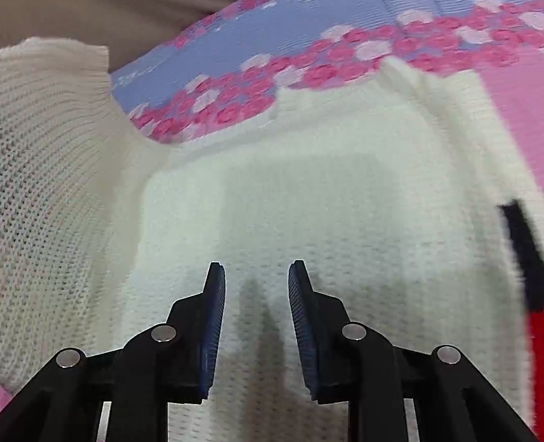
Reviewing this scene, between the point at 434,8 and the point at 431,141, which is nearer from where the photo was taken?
the point at 431,141

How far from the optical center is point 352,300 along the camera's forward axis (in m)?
0.13

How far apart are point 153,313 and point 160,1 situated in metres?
0.61

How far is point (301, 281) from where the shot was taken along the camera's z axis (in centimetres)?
10.8

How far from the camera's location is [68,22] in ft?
1.58

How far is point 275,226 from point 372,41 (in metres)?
0.23

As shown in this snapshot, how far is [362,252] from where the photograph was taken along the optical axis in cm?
14.3

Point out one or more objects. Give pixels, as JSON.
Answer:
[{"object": "white knit sweater", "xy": [304, 199]}]

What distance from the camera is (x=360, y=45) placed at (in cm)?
27.7

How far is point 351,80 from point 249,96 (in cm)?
10.9

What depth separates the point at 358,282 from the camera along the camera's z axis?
0.14m

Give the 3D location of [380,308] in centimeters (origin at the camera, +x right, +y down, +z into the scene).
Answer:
(4.6, 3.8, 12.6)

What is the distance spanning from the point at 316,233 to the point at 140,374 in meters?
0.11

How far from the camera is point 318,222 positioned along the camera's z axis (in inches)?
6.32

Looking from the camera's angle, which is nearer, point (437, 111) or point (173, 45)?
point (437, 111)

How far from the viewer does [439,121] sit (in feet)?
0.53

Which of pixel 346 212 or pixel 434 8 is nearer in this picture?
pixel 346 212

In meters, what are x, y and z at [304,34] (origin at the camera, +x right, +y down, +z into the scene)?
(0.041, -0.222, 0.332)
